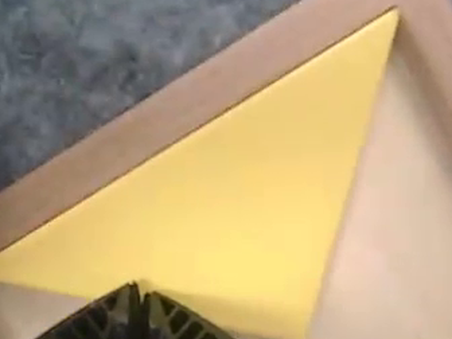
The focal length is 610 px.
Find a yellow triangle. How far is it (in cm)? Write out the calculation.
Position in the image: (223, 222)
Opposite edges: (184, 139), (304, 333)
Span in pixels = sqrt((304 - 184)**2 + (333 - 139)**2) = 228 px
Physical span ~ 4.9 cm
Distance from the camera = focal length * physical span / span in pixels = 610 * 4.9 / 228 = 13.1 cm
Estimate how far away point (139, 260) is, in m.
0.13
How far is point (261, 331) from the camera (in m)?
0.13
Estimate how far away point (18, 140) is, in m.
0.13
